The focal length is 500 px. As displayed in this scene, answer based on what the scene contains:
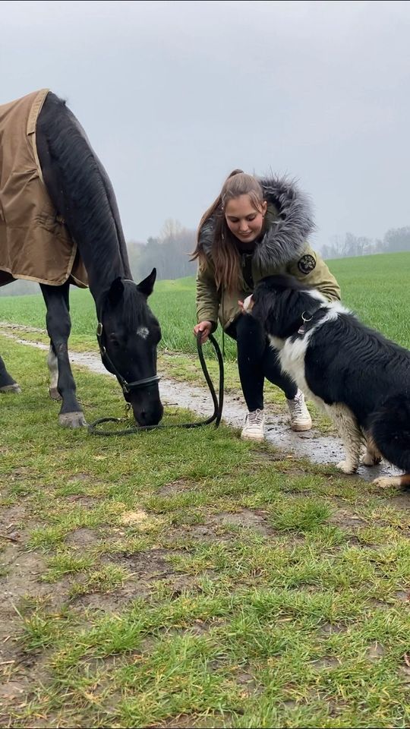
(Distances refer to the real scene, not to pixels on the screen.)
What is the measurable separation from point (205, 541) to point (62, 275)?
9.87 ft

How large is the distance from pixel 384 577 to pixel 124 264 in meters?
3.25

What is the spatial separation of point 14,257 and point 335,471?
10.9ft

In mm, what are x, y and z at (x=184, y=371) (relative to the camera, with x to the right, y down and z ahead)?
(-291, 104, 7262)

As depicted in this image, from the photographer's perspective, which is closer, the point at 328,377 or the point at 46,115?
the point at 328,377

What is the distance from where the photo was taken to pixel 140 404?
3951 millimetres

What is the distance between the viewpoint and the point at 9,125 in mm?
4492

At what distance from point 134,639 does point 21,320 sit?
20598mm

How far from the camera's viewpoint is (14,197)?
4.42 m

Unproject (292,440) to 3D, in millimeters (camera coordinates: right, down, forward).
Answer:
(700, 603, 4012)

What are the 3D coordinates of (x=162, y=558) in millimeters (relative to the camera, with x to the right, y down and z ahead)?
(-170, 784, 2031)

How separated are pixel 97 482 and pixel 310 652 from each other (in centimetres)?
173

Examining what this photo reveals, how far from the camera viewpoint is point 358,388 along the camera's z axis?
3.01 metres

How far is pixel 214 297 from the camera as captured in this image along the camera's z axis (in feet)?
13.7

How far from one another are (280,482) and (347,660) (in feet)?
4.71

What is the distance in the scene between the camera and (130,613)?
164cm

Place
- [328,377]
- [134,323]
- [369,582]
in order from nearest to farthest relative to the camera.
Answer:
[369,582]
[328,377]
[134,323]

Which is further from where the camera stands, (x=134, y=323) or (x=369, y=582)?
(x=134, y=323)

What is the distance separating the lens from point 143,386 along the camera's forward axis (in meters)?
3.91

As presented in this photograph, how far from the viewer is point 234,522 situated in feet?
7.80

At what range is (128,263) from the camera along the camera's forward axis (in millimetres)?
4434

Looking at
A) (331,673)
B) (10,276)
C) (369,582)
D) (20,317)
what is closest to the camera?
(331,673)

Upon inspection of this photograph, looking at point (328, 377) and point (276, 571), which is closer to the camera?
point (276, 571)
